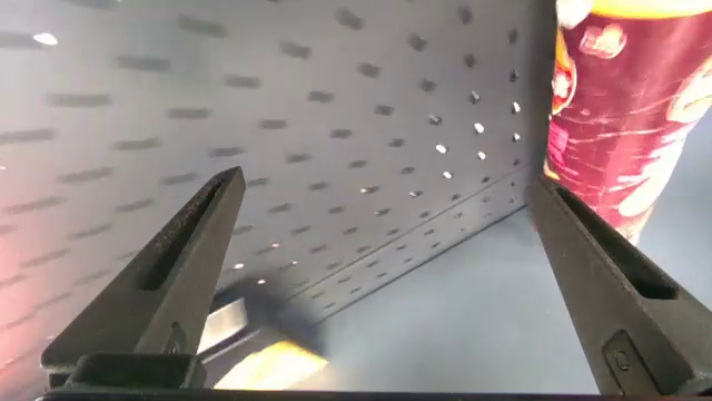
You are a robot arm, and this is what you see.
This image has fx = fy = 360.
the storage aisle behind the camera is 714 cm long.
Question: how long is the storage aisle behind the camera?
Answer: the storage aisle is 714 cm long.

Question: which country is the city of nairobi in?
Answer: nairobi is in kenya.

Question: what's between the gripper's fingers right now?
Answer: nothing, they're open and empty

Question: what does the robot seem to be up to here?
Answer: probably picking or arranging shelf items

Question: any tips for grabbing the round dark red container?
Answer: grip its sides gently, don't crush it

Question: Estimate how far from the lens the back can near (623,111) is.
Answer: 15.6 cm

